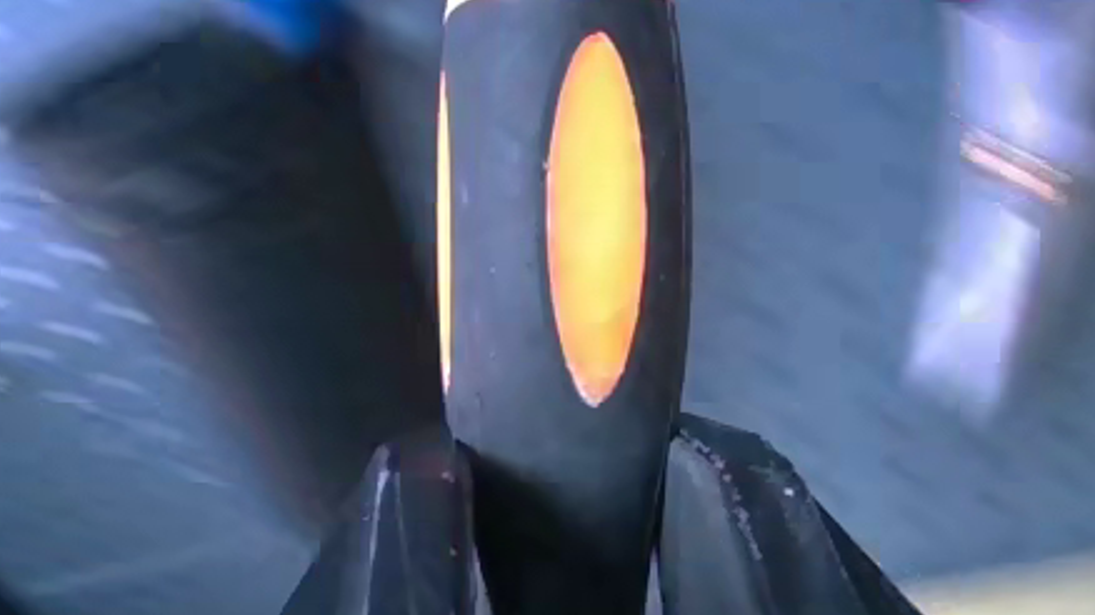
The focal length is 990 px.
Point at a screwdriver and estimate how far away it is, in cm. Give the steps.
Position in the image: (561, 266)
Edges: (448, 420), (673, 420)
Span in pixels = 673 − 448 = 225 px
Actual span ≈ 2.1 cm
Depth = focal length × actual span ÷ span in pixels = 990 × 2.1 ÷ 225 = 9.2 cm
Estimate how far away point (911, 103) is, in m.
0.24
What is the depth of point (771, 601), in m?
0.07
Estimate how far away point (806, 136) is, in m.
0.25
